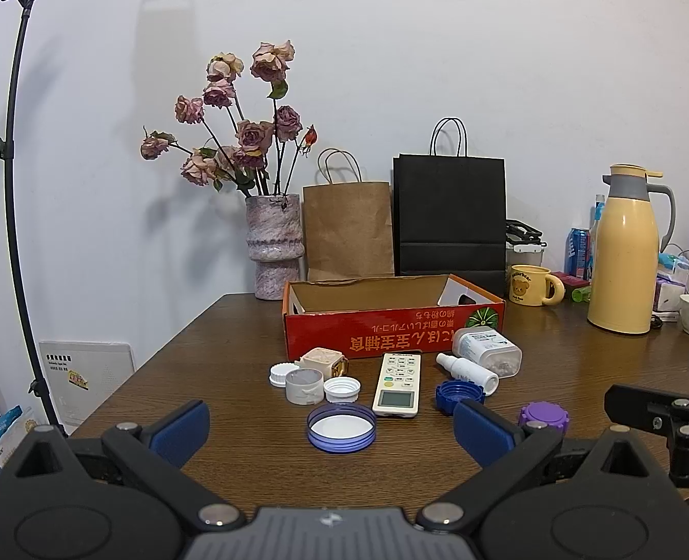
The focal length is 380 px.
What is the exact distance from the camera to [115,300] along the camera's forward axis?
39.66 inches

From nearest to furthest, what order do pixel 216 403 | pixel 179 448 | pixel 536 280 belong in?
1. pixel 179 448
2. pixel 216 403
3. pixel 536 280

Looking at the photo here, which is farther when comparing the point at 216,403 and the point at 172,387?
the point at 172,387

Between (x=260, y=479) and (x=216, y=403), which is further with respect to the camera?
(x=216, y=403)

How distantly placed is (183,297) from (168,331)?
12.1 cm

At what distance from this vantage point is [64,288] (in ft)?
3.282

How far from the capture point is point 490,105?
0.894 m

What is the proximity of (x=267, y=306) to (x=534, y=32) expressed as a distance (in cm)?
106.8

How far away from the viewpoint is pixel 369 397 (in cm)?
42.9

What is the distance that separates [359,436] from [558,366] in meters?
0.333

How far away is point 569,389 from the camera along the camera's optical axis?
1.351ft

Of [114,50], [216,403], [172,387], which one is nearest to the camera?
[216,403]

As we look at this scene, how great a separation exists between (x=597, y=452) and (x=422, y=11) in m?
1.105

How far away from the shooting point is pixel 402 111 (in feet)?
2.963

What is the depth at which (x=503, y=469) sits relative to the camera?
7.1 centimetres

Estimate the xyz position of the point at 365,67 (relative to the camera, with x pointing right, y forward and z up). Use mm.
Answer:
(56, 880, 550)

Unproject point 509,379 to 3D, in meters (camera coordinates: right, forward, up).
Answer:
(0.215, 0.450, -0.125)

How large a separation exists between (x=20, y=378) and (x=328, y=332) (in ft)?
4.576

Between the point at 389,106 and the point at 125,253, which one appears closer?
the point at 389,106

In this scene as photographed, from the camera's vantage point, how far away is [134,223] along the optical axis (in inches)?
37.92

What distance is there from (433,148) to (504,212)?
9.63 inches

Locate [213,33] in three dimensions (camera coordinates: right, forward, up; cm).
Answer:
(-35.2, 85.6, 69.1)

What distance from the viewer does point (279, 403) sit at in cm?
41.9
